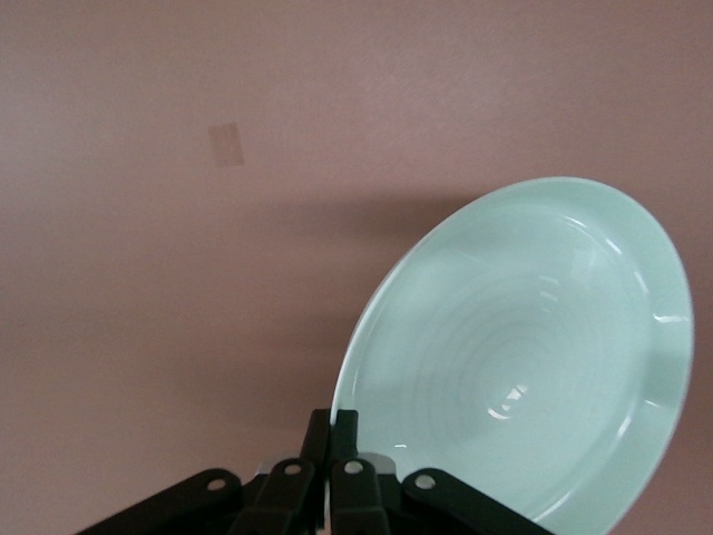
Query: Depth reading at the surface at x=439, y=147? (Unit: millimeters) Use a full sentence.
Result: The surface at x=439, y=147 has a depth from the camera of 283 millimeters.
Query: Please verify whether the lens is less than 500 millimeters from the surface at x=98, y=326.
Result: Yep.
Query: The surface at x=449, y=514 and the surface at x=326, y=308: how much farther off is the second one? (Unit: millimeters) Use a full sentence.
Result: The depth of the surface at x=326, y=308 exceeds that of the surface at x=449, y=514 by 229 millimeters.
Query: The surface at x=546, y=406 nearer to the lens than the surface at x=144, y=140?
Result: Yep.
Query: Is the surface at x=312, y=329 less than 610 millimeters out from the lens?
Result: Yep.
